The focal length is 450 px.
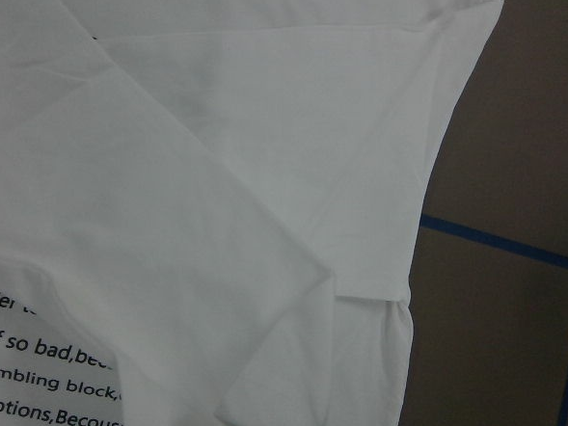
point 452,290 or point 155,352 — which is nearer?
point 155,352

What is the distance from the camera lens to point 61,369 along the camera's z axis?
0.948ft

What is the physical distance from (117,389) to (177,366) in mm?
46

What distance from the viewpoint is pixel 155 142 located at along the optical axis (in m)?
0.308

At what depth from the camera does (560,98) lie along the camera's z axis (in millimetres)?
399

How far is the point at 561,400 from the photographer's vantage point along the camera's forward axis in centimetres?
38.9

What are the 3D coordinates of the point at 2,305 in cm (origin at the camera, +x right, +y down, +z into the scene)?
(-17.9, 5.9, 28.4)

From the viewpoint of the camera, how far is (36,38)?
0.295 meters

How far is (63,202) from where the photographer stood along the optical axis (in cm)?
29.3

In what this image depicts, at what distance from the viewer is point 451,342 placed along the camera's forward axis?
0.364 meters

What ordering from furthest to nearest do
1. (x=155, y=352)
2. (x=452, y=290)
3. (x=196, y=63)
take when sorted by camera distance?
(x=452, y=290) > (x=196, y=63) > (x=155, y=352)

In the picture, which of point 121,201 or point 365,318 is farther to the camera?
point 365,318

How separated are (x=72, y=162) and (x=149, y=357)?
0.451 ft

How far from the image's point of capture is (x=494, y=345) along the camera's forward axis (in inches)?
14.73

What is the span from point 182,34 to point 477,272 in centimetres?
29.7

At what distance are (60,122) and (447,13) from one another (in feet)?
1.029

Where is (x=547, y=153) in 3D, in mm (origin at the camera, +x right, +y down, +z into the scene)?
(231, -52, 393)

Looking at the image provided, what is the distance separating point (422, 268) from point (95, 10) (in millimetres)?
306

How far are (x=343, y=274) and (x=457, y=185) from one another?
124 millimetres

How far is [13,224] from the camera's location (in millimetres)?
287

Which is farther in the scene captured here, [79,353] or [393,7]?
[393,7]

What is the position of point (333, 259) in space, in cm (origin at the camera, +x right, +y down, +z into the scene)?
(3.7, 3.5, 33.5)

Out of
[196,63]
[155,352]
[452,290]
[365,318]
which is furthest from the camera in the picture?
[452,290]
